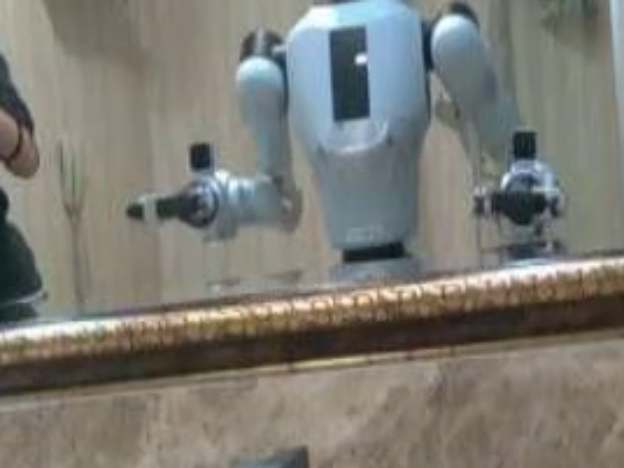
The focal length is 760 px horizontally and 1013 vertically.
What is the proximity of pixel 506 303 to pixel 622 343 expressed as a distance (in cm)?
10.5

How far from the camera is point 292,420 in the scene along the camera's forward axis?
702 millimetres

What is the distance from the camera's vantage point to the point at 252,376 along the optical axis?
710mm

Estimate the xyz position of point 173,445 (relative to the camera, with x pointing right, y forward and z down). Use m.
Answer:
(-0.123, 0.733, 0.146)

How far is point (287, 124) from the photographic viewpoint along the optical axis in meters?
1.640

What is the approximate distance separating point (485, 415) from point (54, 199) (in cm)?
229.4

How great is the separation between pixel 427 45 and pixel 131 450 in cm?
97.3

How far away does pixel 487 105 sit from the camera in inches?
58.06

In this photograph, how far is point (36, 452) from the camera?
76.8 cm

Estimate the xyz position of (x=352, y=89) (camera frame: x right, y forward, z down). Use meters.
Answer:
(0.083, 1.485, -0.211)

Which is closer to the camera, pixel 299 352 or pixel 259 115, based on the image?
pixel 299 352

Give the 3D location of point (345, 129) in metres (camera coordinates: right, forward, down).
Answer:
(0.070, 1.490, -0.153)

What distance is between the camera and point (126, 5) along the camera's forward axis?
312.9 cm

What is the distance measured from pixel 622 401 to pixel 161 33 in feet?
9.195

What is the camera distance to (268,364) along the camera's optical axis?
27.79 inches

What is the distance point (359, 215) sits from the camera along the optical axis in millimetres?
1541

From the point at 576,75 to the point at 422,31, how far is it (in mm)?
1003

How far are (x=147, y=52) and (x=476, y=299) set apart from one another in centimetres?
276.1

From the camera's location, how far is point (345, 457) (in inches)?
27.20
